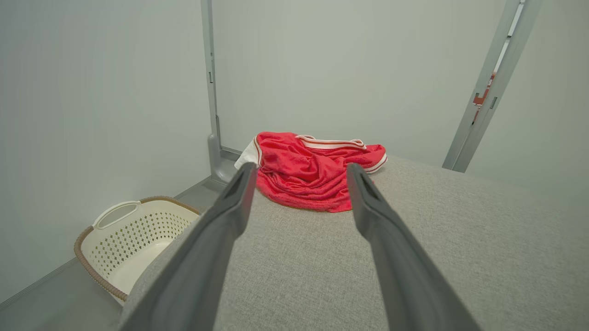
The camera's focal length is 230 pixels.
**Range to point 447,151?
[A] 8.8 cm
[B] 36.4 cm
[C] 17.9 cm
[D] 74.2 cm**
[D] 74.2 cm

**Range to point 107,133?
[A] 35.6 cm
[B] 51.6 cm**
[B] 51.6 cm

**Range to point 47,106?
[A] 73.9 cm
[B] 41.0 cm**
[B] 41.0 cm

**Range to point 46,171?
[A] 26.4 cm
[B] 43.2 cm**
[B] 43.2 cm

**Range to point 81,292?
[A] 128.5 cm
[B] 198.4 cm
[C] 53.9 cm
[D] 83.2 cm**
[C] 53.9 cm

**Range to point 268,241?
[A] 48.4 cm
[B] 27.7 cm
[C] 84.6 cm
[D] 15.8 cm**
[B] 27.7 cm

